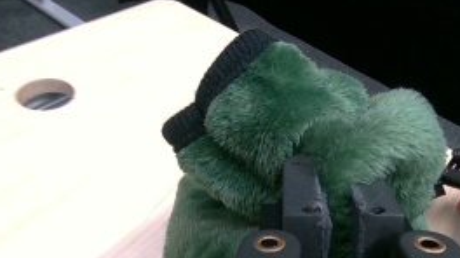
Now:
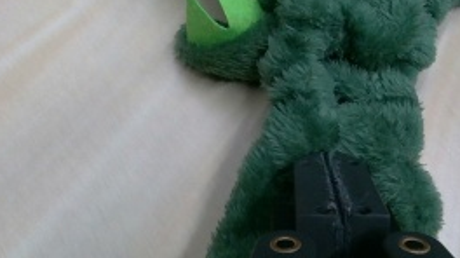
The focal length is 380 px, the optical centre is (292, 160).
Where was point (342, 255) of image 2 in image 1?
moved
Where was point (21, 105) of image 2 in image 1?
out of view
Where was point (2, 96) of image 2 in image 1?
out of view
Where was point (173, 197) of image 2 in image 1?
out of view
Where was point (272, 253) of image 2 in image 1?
on the gripper
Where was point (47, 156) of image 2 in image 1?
out of view
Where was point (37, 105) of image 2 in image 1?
out of view
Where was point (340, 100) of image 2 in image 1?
out of view
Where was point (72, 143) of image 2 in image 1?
out of view
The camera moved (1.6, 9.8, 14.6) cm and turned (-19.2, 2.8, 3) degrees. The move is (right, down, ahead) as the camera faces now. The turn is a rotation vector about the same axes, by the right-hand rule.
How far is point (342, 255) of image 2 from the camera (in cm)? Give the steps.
In image 1: it moved, so can't triangulate
Depth by eye ≈ 7.6 cm
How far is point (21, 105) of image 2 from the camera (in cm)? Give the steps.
In image 1: out of view, so can't triangulate
Depth by eye ≈ 11.0 cm
